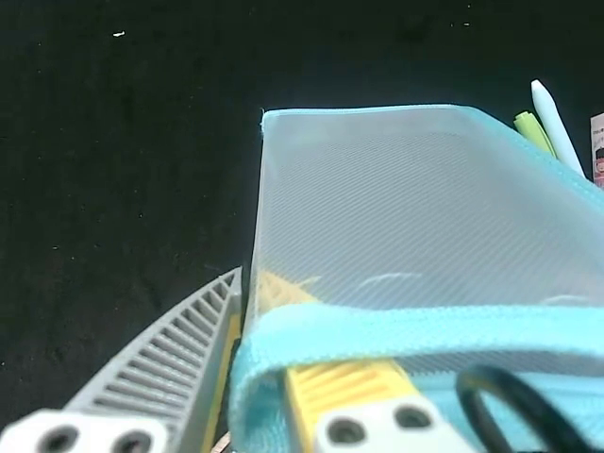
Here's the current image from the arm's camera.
What's the 3D distance point (64, 260) to point (176, 238), in centimeters? Roughly is fine.

7 cm

Give the depth of point (182, 92) relative to the camera. Answer in centimeters. Roughly is fine.

28 cm

How far away does point (63, 172) sit from the point where this was shot, in centimeters? Roughly is fine.

28 cm

